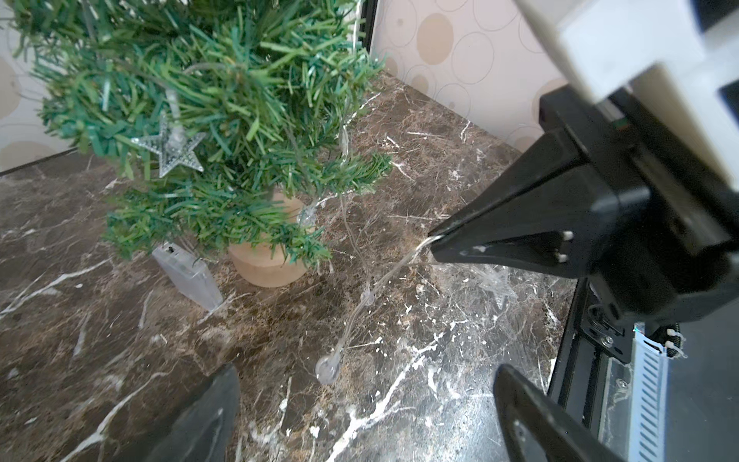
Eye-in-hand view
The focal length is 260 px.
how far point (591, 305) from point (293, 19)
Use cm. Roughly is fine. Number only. 49
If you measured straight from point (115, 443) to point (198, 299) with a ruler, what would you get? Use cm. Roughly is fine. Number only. 13
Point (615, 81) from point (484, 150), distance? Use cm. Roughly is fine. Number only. 58
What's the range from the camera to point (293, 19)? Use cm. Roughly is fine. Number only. 13
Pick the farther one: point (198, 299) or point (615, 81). point (198, 299)
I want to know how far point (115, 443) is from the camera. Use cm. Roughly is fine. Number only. 23
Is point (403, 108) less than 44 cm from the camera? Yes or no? No
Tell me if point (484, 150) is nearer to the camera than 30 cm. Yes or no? No
